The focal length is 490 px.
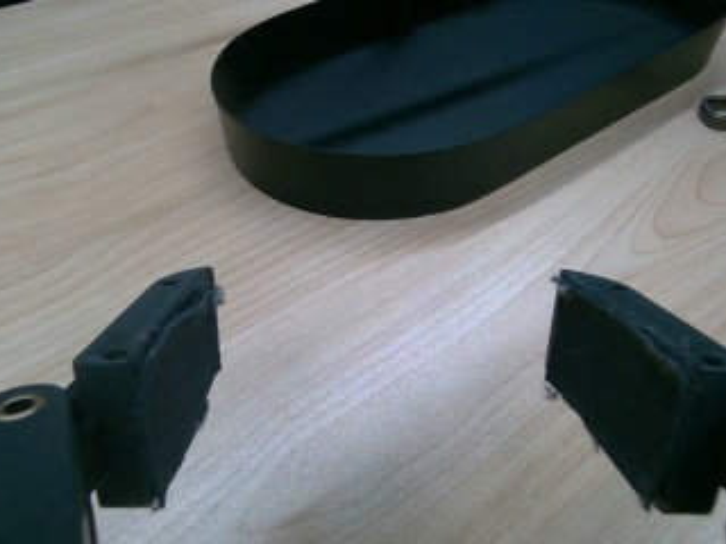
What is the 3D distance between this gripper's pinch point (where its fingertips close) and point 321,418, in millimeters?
48

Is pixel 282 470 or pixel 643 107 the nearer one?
pixel 282 470

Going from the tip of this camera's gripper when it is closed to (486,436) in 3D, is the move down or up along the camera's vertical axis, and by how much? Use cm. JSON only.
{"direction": "down", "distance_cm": 3.8}

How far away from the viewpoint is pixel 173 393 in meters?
0.077

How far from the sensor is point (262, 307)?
0.170m

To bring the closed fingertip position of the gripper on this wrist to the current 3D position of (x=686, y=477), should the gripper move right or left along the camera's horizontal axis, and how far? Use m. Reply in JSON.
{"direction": "right", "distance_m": 0.042}

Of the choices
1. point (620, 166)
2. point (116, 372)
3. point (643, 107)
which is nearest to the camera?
point (116, 372)

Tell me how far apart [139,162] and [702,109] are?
0.270 meters

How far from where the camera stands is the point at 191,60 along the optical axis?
0.299 m

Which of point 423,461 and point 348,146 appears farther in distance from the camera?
point 348,146

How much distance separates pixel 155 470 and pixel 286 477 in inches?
2.66

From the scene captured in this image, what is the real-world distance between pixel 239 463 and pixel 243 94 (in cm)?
19.0

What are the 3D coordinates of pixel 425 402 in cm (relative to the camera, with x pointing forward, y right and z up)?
(14.6, 1.8, -3.8)

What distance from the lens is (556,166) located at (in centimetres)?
21.9

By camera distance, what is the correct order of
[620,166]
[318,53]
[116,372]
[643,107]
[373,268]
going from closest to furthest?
[116,372] < [373,268] < [620,166] < [643,107] < [318,53]

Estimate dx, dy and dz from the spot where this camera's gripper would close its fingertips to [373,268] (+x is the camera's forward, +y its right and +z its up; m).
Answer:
(0.068, 0.000, 0.009)

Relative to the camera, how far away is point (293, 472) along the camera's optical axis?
13.2 cm

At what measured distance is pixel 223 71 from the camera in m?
0.229

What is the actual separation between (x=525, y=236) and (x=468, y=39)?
0.168 metres

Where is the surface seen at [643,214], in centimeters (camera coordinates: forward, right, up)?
(19.8, 10.9, 2.3)

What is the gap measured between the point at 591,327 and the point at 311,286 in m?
0.106

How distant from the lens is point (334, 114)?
0.813 ft

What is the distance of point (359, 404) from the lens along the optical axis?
0.146 meters

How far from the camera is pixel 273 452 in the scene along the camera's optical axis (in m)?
0.136

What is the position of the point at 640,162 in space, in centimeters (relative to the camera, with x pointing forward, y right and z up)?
(22.0, 12.1, 4.8)

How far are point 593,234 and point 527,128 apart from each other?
0.158 feet

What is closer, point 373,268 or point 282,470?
point 282,470
